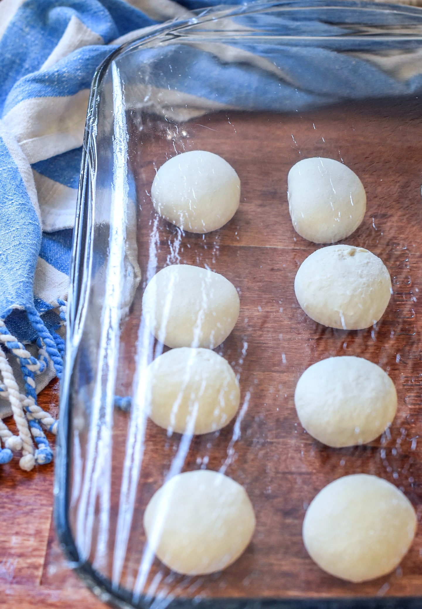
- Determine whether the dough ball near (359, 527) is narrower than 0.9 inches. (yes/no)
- no
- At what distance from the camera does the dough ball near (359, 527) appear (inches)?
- 14.2 inches
